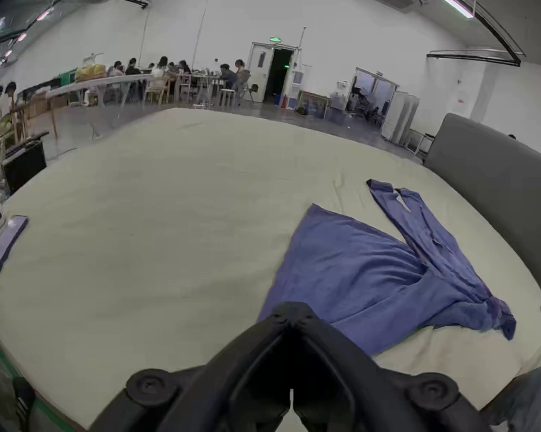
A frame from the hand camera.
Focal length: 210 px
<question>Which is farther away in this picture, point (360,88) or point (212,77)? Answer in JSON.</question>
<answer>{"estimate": "point (360,88)"}</answer>
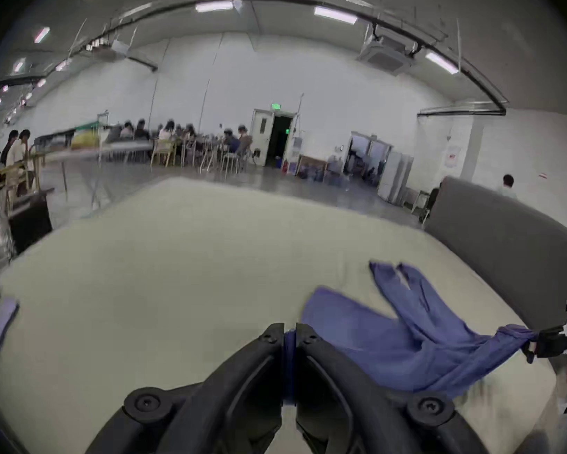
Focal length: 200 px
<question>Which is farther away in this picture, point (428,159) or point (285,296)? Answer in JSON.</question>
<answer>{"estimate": "point (428,159)"}</answer>
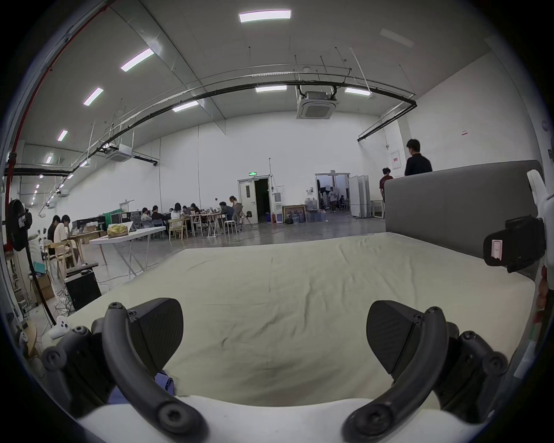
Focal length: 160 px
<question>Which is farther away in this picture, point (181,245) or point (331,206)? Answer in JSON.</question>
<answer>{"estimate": "point (331,206)"}</answer>
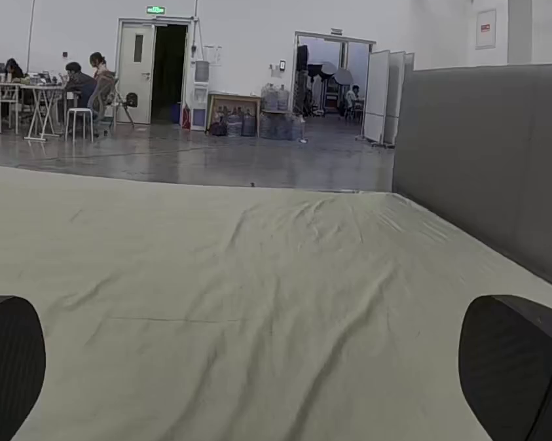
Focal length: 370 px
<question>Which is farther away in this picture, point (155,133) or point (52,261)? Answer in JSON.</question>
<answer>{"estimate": "point (155,133)"}</answer>
